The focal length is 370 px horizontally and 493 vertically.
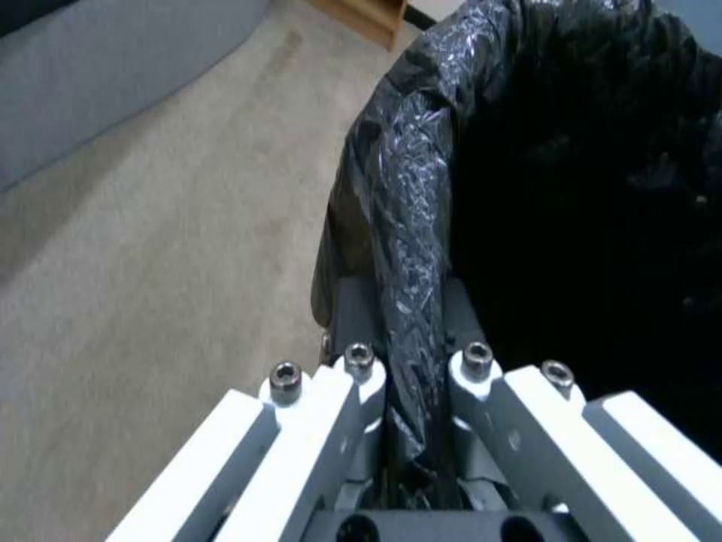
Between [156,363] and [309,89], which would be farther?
[309,89]

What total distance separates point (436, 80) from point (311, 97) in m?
0.908

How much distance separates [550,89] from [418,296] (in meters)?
0.117

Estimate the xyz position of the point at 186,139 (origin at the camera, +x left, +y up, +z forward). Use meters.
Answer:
(0.347, 0.190, 0.717)

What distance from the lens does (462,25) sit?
136 mm

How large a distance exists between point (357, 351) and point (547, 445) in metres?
0.043

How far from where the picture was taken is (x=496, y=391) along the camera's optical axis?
0.078 m

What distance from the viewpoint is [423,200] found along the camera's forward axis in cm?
10.6

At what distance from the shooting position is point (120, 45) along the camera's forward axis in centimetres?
59.9

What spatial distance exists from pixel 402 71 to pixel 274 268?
21.37 inches

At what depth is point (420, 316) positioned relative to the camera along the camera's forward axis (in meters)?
0.094

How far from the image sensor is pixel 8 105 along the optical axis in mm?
474

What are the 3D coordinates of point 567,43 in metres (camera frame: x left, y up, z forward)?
(-0.086, 0.071, 0.155)

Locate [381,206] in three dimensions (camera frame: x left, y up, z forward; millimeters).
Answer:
(-5, 14, 107)

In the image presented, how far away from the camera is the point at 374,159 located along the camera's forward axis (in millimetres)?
115

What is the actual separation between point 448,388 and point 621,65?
0.143 meters

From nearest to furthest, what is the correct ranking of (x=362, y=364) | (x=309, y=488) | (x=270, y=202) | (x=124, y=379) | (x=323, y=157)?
(x=309, y=488) < (x=362, y=364) < (x=124, y=379) < (x=270, y=202) < (x=323, y=157)

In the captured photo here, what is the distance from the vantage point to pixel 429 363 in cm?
9.0

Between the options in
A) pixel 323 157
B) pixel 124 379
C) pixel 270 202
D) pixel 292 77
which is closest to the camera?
pixel 124 379

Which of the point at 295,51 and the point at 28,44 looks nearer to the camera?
the point at 28,44

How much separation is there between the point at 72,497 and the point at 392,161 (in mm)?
477

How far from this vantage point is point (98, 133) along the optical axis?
632 millimetres

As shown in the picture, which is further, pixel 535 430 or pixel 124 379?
pixel 124 379
